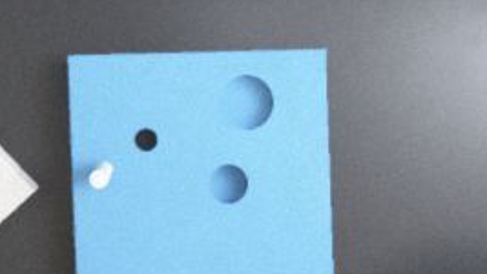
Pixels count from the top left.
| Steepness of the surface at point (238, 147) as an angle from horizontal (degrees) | 0 |
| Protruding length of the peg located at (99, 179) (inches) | 1.0 |
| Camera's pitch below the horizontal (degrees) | 79 |
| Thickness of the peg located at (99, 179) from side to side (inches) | 0.2 |
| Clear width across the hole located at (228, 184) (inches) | 0.5 |
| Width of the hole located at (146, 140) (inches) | 0.3 |
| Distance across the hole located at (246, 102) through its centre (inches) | 0.7 |
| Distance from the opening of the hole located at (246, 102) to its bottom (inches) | 0.2 |
